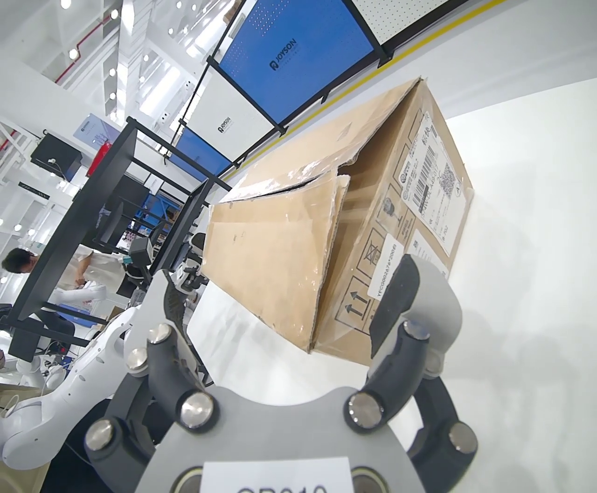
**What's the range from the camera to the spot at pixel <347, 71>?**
2033 millimeters

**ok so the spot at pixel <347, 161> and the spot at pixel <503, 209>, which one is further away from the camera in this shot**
the spot at pixel <503, 209>

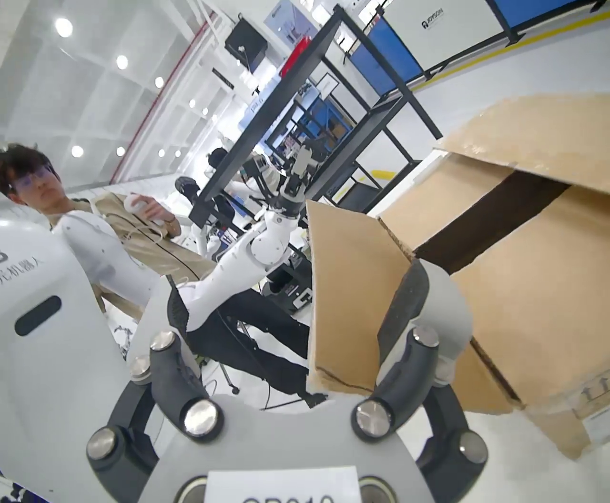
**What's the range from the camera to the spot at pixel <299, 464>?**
62 millimeters

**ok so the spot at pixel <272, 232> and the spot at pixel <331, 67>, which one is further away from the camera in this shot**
the spot at pixel <331, 67>

